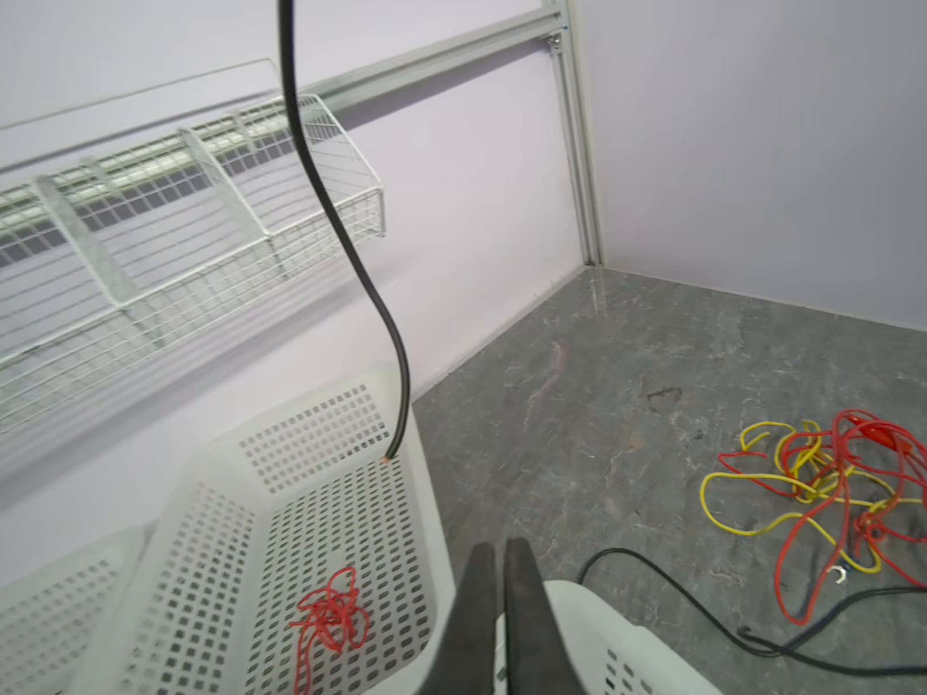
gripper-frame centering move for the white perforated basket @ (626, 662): 73 mm to the right / 150 mm down
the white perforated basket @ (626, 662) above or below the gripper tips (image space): below
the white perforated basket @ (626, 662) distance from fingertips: 175 mm
